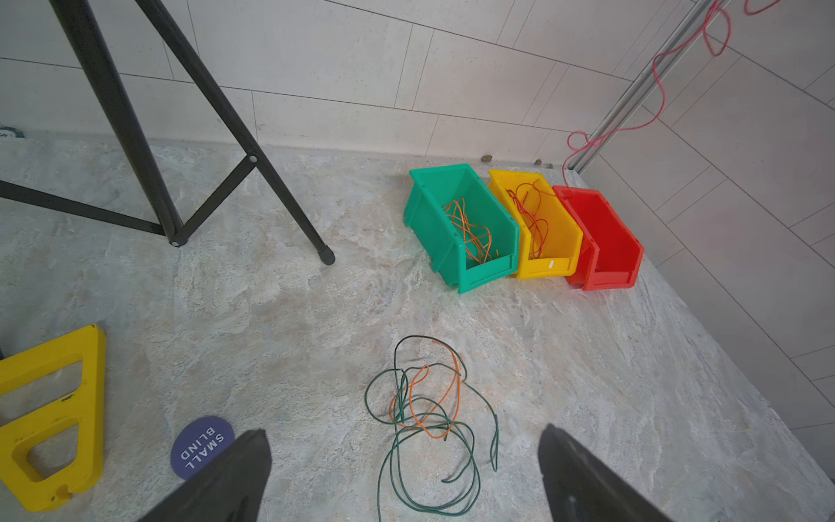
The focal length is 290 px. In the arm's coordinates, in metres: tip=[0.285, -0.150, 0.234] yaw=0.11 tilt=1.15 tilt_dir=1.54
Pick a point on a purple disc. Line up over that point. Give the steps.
Purple disc: pixel (207, 436)
Going straight down, the gripper lands at: (337, 489)
Offset right in the picture ≈ -0.119 m
Offset up in the picture ≈ 0.036 m
Picture right, in the arm's axes = (cos(yaw), sin(yaw)) = (cos(0.11), sin(0.11)) = (0.994, 0.110)
Picture up, in the arm's axes = (-sin(yaw), cos(yaw)) = (-0.110, 0.994)
Move = offset right × picture right + offset up × picture up = -0.119 × (0.994, 0.110) + 0.036 × (-0.110, 0.994) = (-0.122, 0.023) m
Goal = tip + move = (0.285, -0.150) + (-0.122, 0.023) = (0.163, -0.127) m
Length of the move = √((-0.122)² + 0.023²) = 0.124 m
Already lined up (within 0.02 m)? 0.124 ≥ 0.02, so no
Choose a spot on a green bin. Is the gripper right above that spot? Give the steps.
Green bin: pixel (442, 183)
Going straight down, the gripper lands at: (337, 489)
Offset right in the picture ≈ 0.108 m
Offset up in the picture ≈ 0.378 m
Picture right, in the arm's axes = (cos(yaw), sin(yaw)) = (cos(0.11), sin(0.11)) = (0.994, 0.110)
Picture up, in the arm's axes = (-sin(yaw), cos(yaw)) = (-0.110, 0.994)
Move = offset right × picture right + offset up × picture up = 0.108 × (0.994, 0.110) + 0.378 × (-0.110, 0.994) = (0.066, 0.388) m
Goal = tip + move = (0.285, -0.150) + (0.066, 0.388) = (0.351, 0.238) m
Length of the move = √(0.066² + 0.388²) = 0.394 m
Lined up (within 0.02 m)? 0.394 ≥ 0.02, so no
